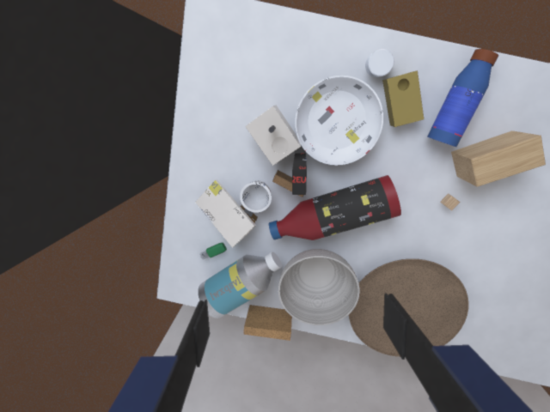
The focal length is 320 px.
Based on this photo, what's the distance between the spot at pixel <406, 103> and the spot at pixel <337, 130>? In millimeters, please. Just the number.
103
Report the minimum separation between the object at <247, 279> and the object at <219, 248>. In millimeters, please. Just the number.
25
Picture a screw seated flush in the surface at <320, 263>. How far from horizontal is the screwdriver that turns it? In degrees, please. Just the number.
90
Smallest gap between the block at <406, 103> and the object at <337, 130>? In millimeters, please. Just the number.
14
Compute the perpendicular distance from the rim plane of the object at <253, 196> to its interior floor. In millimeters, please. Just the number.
32
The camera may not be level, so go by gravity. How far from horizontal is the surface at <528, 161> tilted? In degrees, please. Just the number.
0
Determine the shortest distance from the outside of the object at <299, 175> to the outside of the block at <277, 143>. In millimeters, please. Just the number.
9
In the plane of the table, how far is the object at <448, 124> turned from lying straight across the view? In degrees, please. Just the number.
72
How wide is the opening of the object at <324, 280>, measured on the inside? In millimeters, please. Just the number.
123
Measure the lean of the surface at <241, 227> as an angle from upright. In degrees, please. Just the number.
69
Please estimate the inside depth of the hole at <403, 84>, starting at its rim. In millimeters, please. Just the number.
9
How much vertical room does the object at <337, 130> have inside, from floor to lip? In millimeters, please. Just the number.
26
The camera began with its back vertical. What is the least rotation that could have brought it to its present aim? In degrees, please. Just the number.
71
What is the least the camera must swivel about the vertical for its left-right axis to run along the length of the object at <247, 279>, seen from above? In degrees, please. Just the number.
36
